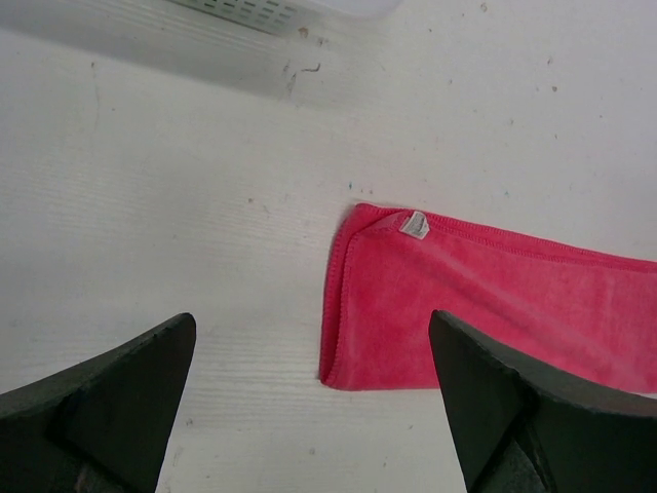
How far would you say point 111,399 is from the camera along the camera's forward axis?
0.09 meters

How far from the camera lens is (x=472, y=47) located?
354 mm

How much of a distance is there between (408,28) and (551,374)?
12.60 inches

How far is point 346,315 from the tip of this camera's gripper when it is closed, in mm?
153

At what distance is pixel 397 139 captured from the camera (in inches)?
12.72

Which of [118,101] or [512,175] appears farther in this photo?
[512,175]

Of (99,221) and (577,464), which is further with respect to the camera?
(99,221)

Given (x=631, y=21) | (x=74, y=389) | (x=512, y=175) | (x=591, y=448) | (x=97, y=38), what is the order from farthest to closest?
(x=631, y=21)
(x=512, y=175)
(x=97, y=38)
(x=74, y=389)
(x=591, y=448)

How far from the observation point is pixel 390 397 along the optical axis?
1.047ft

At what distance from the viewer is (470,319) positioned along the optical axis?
347 mm

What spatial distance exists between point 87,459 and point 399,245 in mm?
258

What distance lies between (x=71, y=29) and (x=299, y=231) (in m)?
0.18

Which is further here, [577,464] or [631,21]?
[631,21]

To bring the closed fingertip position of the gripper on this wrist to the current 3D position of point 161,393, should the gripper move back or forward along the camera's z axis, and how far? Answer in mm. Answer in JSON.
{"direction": "back", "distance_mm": 32}

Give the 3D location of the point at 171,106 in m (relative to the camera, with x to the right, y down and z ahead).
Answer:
(-0.106, -0.093, 0.258)

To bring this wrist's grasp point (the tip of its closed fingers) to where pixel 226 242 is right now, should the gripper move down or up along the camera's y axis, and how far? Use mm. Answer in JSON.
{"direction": "up", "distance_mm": 29}

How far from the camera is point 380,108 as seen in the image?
317 millimetres

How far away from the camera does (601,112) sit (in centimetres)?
42.0

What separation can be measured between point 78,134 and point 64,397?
0.22m

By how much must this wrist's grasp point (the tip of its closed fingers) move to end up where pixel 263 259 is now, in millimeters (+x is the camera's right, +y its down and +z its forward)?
(-42, -18, 132)

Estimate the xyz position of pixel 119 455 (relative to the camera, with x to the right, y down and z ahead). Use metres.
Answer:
(-0.050, 0.048, 0.092)

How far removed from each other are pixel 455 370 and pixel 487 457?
0.03 meters

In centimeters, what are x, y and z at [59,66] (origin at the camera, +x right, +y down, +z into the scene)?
(-16.3, -10.9, 23.4)

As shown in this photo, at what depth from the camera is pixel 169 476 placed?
25.6 cm

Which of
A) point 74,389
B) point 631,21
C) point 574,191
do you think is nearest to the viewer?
point 74,389

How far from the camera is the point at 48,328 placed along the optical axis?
0.23 m

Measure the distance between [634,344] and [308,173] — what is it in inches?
16.32
